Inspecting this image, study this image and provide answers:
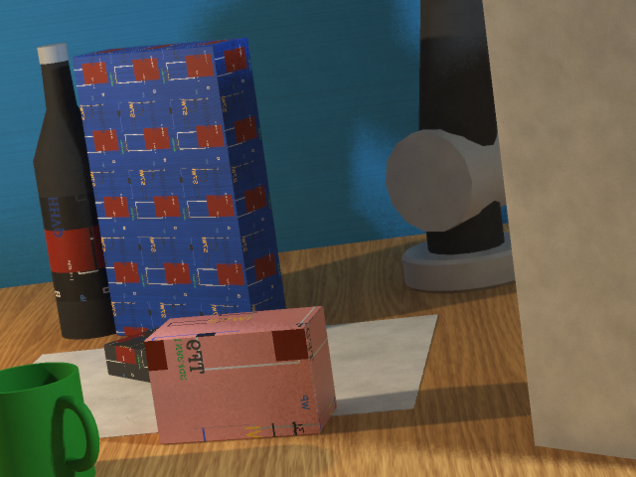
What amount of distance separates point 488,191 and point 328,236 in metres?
0.393

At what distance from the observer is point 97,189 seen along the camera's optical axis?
72.19 inches

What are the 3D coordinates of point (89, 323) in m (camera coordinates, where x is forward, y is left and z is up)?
(1.868, 0.235, -0.087)

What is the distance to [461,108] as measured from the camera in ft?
6.002

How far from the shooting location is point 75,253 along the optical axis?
185.5cm

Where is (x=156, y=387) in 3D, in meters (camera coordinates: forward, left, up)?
(1.447, 0.129, -0.118)

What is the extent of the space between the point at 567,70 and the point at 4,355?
82.3 centimetres

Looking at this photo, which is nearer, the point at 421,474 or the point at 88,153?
the point at 421,474

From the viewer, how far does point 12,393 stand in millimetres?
1347

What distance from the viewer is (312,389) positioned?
141.9 centimetres

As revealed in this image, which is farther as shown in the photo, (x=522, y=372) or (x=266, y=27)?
(x=266, y=27)

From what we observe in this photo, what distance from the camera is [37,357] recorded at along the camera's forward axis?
5.977 feet

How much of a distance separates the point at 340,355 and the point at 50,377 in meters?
0.330

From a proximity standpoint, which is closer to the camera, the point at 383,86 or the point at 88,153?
the point at 88,153

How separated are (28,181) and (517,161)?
1.041 m

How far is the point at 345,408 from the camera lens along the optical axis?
58.54 inches

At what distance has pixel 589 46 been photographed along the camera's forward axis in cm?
121.4
